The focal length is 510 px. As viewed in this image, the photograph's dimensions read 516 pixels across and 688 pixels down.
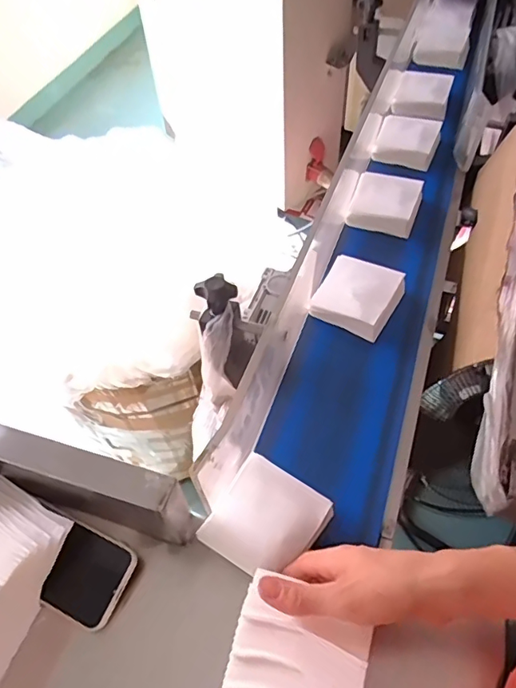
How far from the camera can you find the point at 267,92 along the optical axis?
1661 millimetres

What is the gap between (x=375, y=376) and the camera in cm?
61.7

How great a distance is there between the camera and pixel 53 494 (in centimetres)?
51.6

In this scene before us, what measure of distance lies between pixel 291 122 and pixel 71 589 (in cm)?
165.7

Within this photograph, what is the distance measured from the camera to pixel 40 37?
1.967 m

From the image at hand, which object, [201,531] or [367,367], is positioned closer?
[201,531]

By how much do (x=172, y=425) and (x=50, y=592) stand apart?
0.613 metres

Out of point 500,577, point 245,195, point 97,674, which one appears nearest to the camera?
point 500,577

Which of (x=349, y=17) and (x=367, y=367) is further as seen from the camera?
(x=349, y=17)

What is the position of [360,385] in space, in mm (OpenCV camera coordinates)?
(123, 50, 616)

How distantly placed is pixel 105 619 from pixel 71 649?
4.0 cm

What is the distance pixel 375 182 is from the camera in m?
0.773

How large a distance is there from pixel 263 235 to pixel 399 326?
1.567 metres

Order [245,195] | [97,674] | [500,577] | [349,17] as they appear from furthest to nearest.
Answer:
1. [245,195]
2. [349,17]
3. [97,674]
4. [500,577]

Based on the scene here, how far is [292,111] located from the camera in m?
1.743

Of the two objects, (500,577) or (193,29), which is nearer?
(500,577)

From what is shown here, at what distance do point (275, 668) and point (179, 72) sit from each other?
2.151m

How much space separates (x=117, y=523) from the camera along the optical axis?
0.517 metres

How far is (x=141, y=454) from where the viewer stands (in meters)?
1.253

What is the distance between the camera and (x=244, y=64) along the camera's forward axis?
5.760 feet

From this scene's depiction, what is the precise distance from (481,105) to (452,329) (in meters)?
0.397

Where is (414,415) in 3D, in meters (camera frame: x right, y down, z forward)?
(0.181, 0.083, 0.592)

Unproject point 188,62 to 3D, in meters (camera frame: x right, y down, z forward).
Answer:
(-0.269, -1.082, 1.970)
